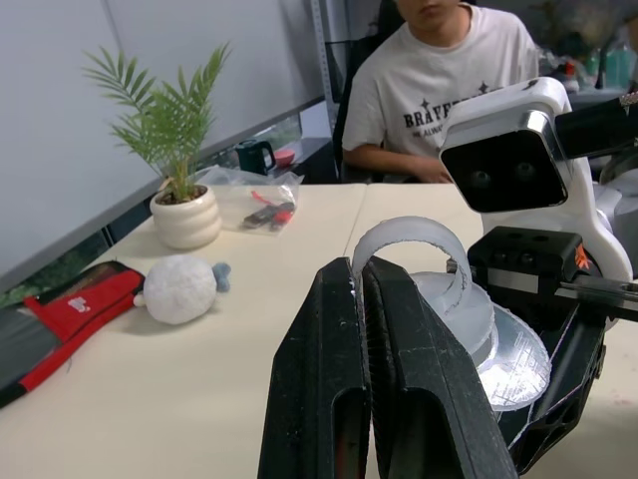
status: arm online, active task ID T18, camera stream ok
> The spot at pixel (475, 376) closer than the seated person seen at (439, 90)? (yes/no)
yes
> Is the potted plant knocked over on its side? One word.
No
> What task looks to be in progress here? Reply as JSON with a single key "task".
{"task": "handling a translucent white ring-shaped part with two robot grippers over a table"}
> Which sits closer to the camera, the spot at pixel (389, 44) or the spot at pixel (545, 136), in this frame?
the spot at pixel (545, 136)
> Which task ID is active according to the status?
Task ID T18
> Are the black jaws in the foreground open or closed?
The black jaws are nearly closed, with their tips together.
